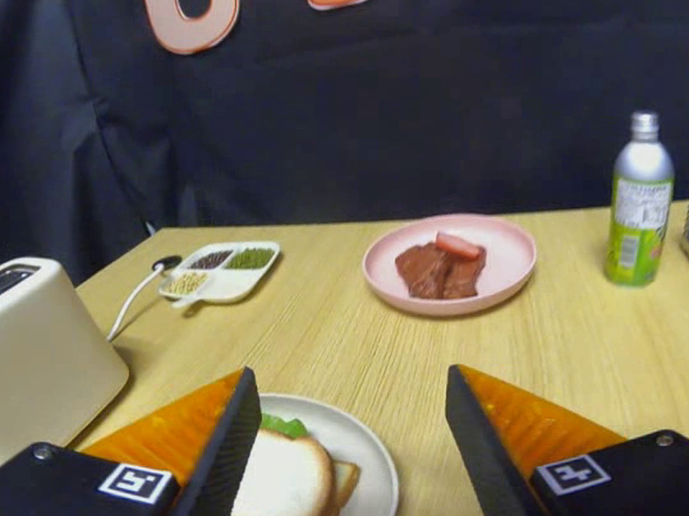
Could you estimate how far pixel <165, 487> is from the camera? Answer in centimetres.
7.0
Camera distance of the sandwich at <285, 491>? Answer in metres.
0.225
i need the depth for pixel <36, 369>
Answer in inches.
10.6
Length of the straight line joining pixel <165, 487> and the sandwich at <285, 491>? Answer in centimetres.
19.2
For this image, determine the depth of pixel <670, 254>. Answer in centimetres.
37.0
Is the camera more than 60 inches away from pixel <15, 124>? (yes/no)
no
